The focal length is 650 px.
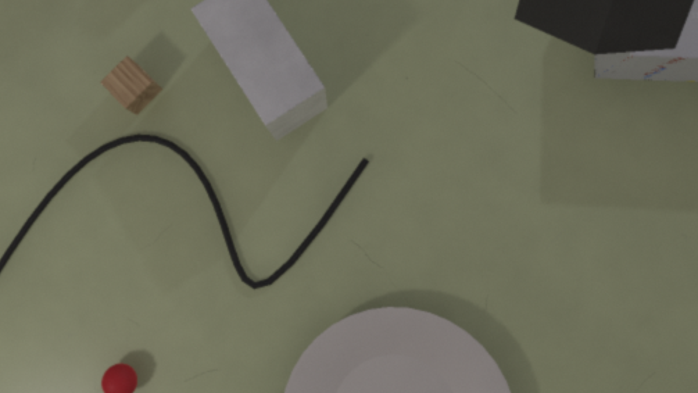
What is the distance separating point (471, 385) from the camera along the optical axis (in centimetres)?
49.3

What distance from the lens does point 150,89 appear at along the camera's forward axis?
1.613ft

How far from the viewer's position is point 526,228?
51.0 cm

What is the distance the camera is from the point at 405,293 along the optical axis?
506mm

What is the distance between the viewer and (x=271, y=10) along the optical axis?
0.440 metres

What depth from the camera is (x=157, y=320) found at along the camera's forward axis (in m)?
0.503

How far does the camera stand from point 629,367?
50.5 centimetres
